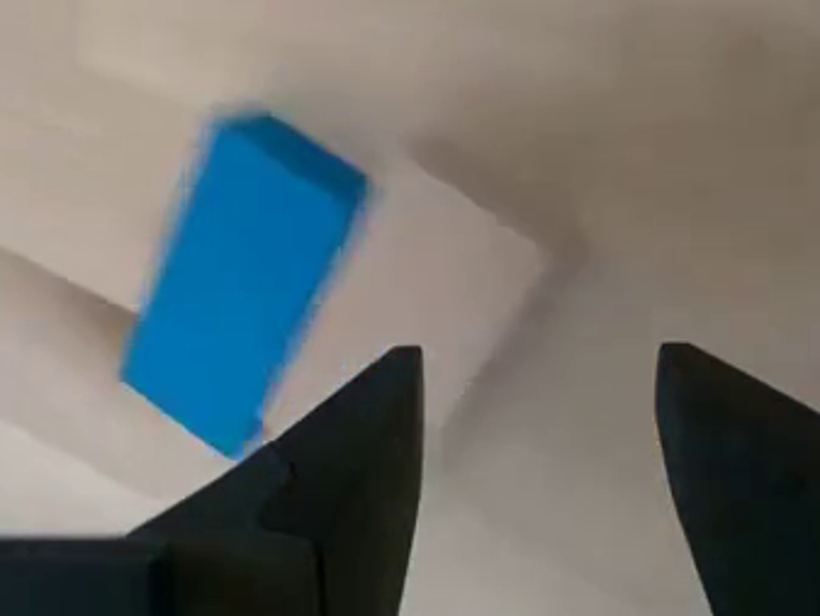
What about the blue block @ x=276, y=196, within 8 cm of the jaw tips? yes
